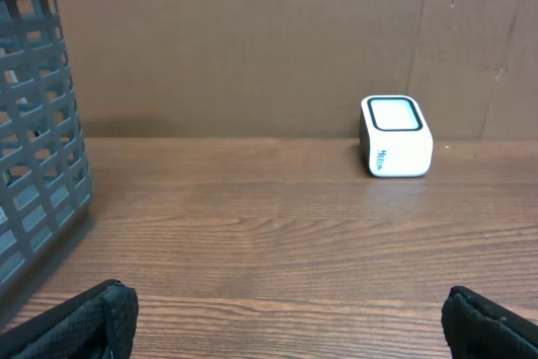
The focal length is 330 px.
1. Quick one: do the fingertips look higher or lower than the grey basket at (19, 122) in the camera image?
lower
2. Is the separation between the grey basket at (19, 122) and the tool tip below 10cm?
no
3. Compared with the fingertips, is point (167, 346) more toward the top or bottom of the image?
bottom
